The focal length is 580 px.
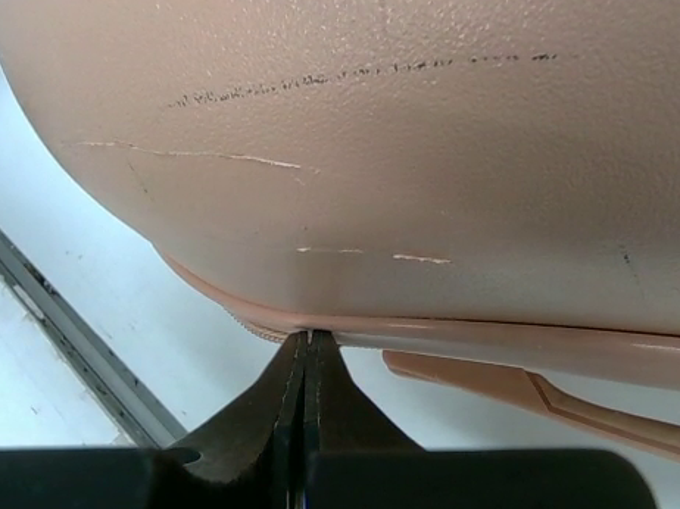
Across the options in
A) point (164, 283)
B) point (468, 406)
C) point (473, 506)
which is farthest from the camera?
point (164, 283)

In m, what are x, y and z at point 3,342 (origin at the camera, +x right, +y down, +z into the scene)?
(-0.213, 0.055, 0.367)

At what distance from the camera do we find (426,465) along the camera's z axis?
0.035 metres

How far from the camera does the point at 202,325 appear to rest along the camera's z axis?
1.055ft

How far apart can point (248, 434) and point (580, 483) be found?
0.189 ft

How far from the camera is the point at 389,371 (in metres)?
0.278

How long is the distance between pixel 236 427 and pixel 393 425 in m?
0.023

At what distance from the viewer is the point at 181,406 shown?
310 mm

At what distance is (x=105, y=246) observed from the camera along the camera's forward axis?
0.363 m

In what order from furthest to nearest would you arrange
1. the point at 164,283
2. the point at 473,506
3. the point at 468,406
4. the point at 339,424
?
1. the point at 164,283
2. the point at 468,406
3. the point at 339,424
4. the point at 473,506

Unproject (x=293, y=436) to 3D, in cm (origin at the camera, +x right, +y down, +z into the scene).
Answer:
(-0.7, 2.7, 8.7)

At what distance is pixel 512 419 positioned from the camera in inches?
10.10

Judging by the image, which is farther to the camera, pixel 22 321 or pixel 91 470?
pixel 22 321

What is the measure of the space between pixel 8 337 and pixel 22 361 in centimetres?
2.2

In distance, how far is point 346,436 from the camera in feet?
0.269

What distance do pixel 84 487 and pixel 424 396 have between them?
0.249 metres

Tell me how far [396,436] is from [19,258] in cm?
37.4

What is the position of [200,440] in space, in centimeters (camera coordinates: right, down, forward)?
(-1.9, 2.6, 8.2)

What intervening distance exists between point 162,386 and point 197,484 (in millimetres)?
293

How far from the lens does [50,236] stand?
1.253 feet

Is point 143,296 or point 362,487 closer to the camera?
point 362,487

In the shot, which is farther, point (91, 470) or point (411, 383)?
point (411, 383)

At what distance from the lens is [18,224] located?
39.6 cm
